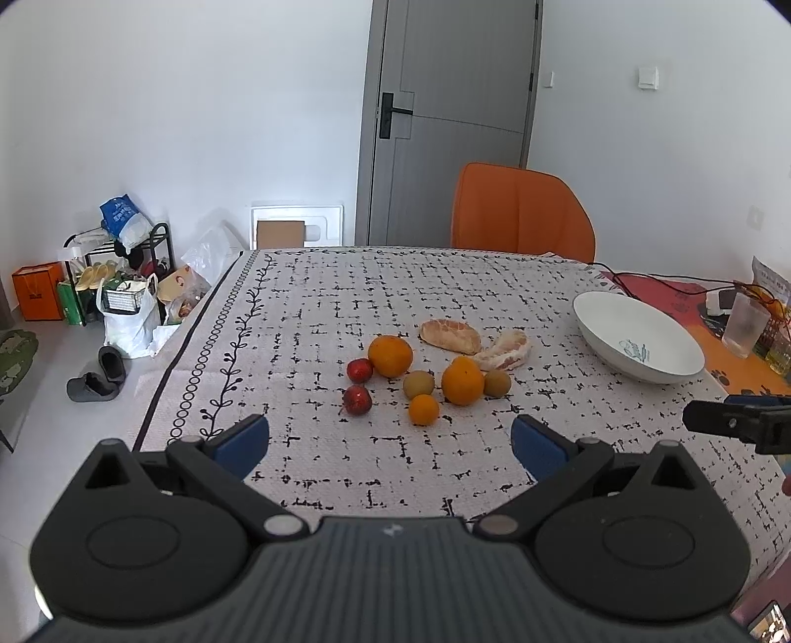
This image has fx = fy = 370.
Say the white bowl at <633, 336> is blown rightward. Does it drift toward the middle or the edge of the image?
the edge
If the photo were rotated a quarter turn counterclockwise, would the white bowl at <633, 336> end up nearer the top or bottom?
top
